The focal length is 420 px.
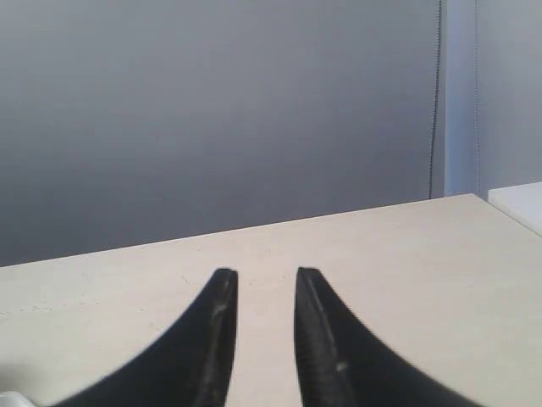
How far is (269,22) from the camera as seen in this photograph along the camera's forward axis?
2.691ft

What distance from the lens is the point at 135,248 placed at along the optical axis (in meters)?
0.691

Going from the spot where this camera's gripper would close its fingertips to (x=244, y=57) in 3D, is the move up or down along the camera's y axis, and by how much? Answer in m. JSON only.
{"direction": "up", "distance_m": 0.287}

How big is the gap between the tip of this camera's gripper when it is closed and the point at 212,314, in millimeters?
34

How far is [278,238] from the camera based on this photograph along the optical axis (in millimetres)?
651

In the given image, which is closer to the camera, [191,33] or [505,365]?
[505,365]

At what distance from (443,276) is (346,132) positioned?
0.477 m

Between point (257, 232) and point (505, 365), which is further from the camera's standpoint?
point (257, 232)

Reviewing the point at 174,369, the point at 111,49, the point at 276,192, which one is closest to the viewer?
the point at 174,369

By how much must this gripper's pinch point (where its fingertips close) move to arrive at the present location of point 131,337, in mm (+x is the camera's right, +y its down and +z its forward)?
(-156, 141, 356)

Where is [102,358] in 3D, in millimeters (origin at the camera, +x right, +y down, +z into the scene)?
(-180, 185, 451)

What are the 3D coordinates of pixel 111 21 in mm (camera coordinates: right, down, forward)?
(-294, -303, 781)

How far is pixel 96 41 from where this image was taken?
0.789 meters

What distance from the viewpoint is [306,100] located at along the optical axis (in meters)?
0.884

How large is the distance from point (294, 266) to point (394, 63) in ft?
1.770

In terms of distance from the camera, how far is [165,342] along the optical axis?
7.8 cm

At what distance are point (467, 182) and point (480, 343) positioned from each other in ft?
2.110

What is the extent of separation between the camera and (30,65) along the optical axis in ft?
2.593

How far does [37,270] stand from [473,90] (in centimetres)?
91.4

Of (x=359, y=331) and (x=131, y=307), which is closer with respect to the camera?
(x=359, y=331)

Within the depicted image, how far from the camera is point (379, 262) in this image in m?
0.549

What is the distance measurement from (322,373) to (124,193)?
34.48 inches

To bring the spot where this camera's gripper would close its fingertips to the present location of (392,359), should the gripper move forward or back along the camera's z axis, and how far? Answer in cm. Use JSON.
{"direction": "back", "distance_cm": 4.6}

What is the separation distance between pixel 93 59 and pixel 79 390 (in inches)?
23.78

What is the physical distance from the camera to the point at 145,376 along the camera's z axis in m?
0.067

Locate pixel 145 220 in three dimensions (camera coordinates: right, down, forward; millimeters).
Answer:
(-274, 79, 919)

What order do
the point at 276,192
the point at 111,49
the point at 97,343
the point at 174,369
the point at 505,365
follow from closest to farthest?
the point at 174,369, the point at 505,365, the point at 97,343, the point at 111,49, the point at 276,192
